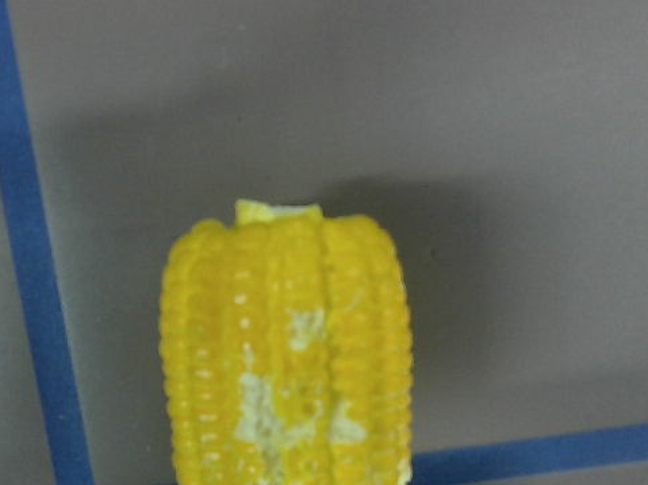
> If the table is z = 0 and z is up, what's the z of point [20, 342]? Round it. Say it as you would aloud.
zero centimetres
